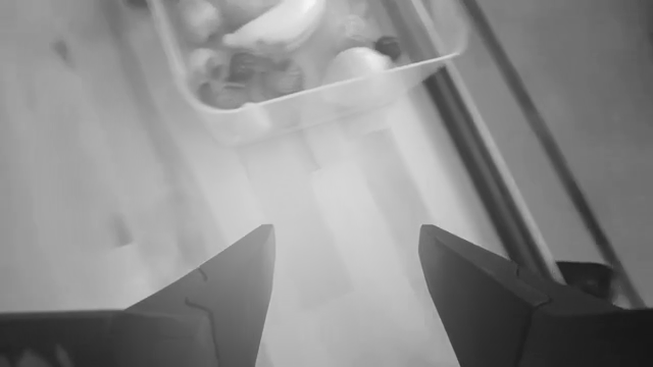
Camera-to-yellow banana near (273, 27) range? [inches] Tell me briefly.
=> Around 10.0 in.
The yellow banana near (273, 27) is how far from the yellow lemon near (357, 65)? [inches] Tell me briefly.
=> About 2.8 in apart.
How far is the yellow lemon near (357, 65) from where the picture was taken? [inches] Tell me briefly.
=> Around 10.0 in.
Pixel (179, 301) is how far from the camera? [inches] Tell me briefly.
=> Maybe 2.3 in.
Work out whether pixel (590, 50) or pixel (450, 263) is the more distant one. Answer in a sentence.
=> Pixel (590, 50) is the farther one.
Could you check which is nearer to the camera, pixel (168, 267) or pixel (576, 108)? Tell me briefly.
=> Closer: pixel (168, 267)
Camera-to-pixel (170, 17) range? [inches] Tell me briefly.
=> Around 10.5 in.
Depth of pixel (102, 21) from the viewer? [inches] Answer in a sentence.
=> It's 10.1 in away.
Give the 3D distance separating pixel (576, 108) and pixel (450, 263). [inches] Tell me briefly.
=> Approximately 70.3 in.
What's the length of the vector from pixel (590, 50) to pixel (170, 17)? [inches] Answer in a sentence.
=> I'd say 77.7 in.
